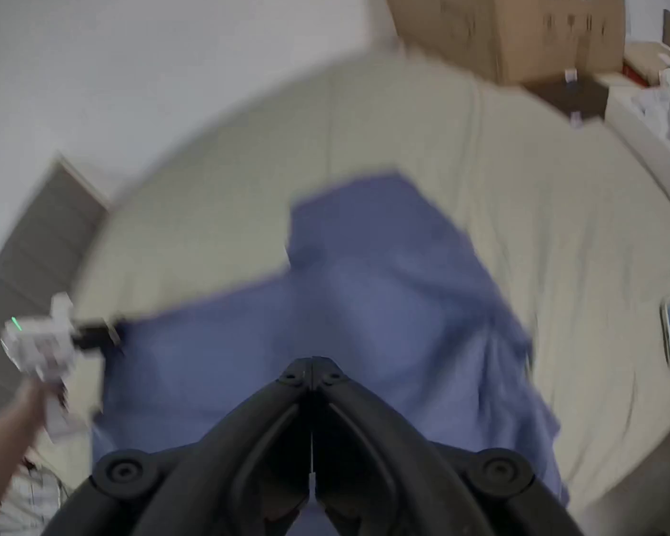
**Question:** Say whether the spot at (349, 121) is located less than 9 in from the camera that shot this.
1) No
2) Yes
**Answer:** 1

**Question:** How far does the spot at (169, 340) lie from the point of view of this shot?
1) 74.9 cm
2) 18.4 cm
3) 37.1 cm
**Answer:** 3

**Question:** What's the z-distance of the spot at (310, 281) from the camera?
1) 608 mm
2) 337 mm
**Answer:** 2

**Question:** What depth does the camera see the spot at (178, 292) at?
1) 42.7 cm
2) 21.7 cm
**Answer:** 1

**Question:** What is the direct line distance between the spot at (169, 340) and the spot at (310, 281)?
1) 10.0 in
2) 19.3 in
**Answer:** 1

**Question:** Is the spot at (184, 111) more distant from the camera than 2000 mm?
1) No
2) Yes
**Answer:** 1

